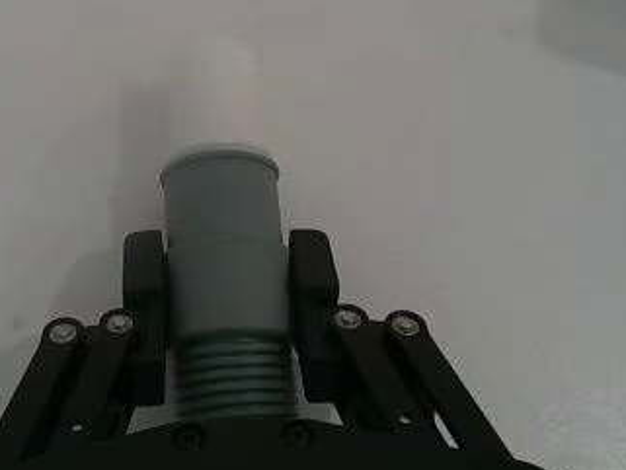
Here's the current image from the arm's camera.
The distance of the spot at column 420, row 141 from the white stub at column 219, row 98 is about five centimetres.
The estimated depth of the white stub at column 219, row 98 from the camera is sixteen centimetres.
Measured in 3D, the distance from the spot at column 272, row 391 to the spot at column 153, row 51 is ten centimetres.
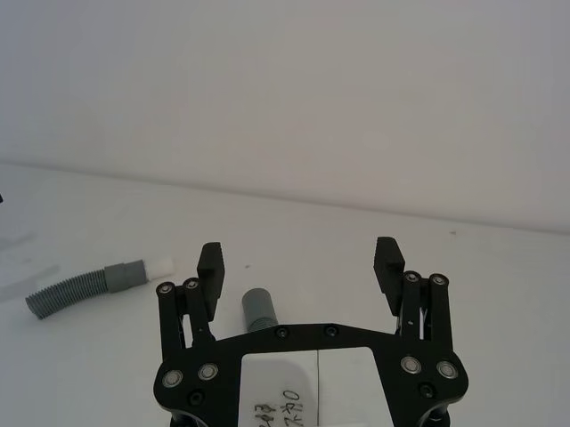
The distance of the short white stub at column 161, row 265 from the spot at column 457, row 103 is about thirty-six centimetres.
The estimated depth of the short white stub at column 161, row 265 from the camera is thirty-seven centimetres.
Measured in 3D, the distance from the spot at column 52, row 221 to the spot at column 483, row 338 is forty-nine centimetres.
